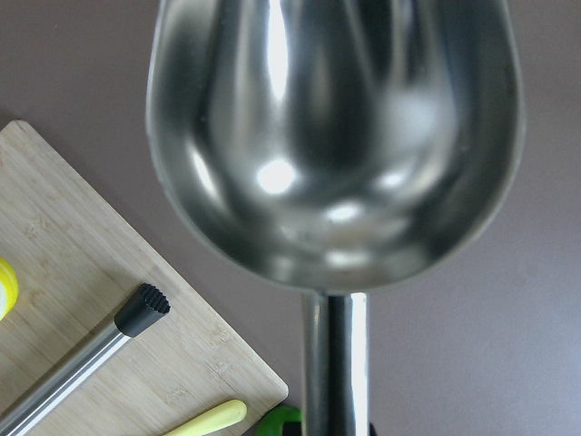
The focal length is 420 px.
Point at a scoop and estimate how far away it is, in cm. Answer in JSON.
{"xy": [336, 143], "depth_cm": 13.0}
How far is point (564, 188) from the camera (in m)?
0.384
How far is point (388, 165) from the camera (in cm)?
12.8
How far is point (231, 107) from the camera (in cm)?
12.7
